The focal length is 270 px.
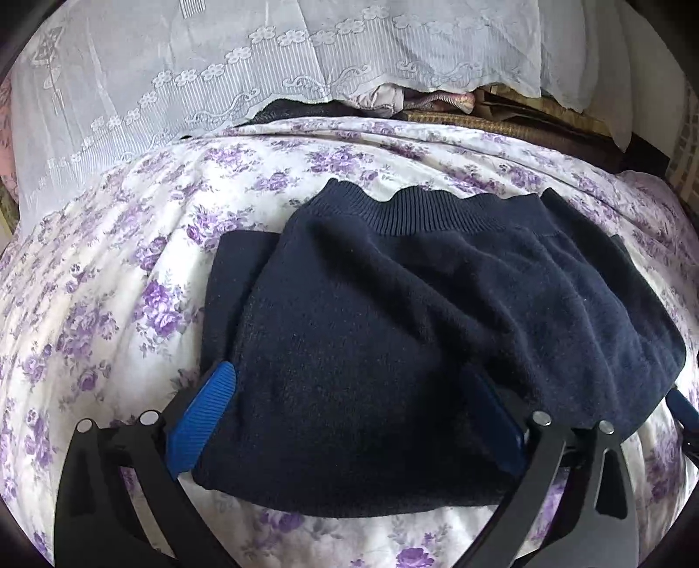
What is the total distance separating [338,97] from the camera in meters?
0.437

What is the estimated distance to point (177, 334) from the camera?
145 millimetres

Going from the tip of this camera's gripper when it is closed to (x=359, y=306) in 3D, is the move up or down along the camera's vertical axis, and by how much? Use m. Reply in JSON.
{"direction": "up", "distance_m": 0.025}

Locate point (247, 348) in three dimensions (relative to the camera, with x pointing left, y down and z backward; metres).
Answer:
(0.049, 0.030, -0.126)

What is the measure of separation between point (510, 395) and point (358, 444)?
0.222 feet

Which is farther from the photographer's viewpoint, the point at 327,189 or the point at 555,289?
the point at 327,189

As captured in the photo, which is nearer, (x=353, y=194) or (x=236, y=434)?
(x=236, y=434)

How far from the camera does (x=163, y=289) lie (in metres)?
0.158

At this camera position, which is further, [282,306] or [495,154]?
[495,154]

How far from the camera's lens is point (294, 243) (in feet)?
0.546

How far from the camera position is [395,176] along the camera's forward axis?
0.267 m

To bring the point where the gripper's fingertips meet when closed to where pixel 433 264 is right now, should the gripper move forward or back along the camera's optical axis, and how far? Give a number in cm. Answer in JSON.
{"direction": "forward", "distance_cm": 2.6}

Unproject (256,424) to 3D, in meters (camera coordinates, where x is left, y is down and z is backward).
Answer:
(0.042, 0.063, -0.108)

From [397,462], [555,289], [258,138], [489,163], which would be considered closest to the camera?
[397,462]

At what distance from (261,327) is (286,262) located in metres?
0.044

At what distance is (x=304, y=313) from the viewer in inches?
5.52

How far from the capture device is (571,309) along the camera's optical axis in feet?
0.378

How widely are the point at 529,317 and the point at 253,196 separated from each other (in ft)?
0.865

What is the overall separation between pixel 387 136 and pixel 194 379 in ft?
1.115

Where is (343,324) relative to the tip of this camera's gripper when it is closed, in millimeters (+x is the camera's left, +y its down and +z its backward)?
(1, -16, -7)

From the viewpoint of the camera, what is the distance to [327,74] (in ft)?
1.325

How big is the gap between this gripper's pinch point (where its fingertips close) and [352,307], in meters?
0.028

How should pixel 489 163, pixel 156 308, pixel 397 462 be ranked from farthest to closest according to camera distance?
1. pixel 489 163
2. pixel 156 308
3. pixel 397 462

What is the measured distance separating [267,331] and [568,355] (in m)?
0.163

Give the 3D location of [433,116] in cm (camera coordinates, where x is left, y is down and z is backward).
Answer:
(-17.0, -33.5, -42.9)

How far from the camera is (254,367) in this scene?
12.2 centimetres

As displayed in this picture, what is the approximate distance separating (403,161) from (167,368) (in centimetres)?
30.0
